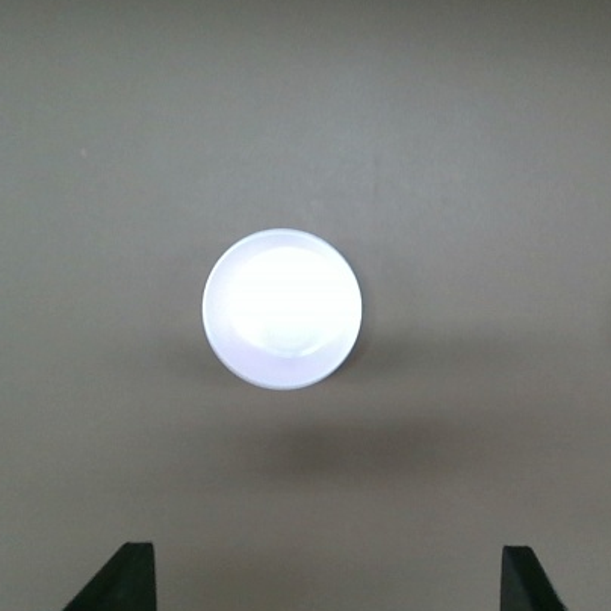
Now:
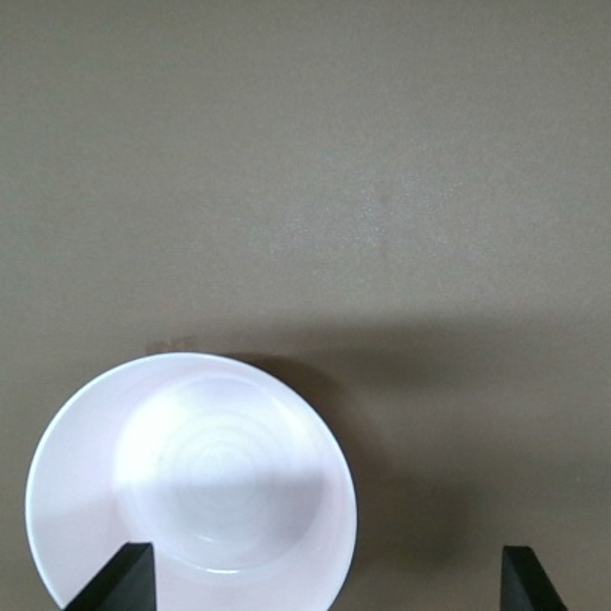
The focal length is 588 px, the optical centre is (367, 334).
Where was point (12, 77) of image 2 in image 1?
[182, 89]
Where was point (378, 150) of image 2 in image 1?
[373, 137]
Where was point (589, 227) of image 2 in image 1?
[478, 181]
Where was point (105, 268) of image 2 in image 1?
[228, 193]
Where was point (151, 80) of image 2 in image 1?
[257, 95]
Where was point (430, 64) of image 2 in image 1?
[401, 93]
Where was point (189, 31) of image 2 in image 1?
[277, 70]
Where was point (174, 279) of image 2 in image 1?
[265, 199]
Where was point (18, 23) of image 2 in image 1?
[187, 61]
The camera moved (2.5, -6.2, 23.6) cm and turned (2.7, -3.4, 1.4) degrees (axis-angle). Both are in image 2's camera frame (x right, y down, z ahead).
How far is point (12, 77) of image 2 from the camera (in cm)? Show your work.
Match in image 1: (182, 89)
Lens distortion: small
Corrected for the turn = (182, 89) rotated by (-2.7, 3.4, -1.4) degrees = (217, 129)
Disparity in x = 217 - 12 = 205 px
Pixels from centre = 217 - 367 = -150 px
Depth = (focal length * move right - pixels from centre * move ahead) / disparity = (588 * 2.5 - (-150) * 23.6) / 205 = (1470 - (-3540)) / 205 = 5010 / 205 = 24.4 cm
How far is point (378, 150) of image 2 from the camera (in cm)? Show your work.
Match in image 1: (373, 137)
Lens distortion: small
Corrected for the turn = (373, 137) rotated by (-2.7, 3.4, -1.4) degrees = (403, 166)
Disparity in x = 403 - 378 = 25 px
Pixels from centre = 403 - 367 = 36 px
Depth = (focal length * move right - pixels from centre * move ahead) / disparity = (588 * 2.5 - 36 * 23.6) / 25 = (1470 - 849.6) / 25 = 620.4 / 25 = 24.8 cm
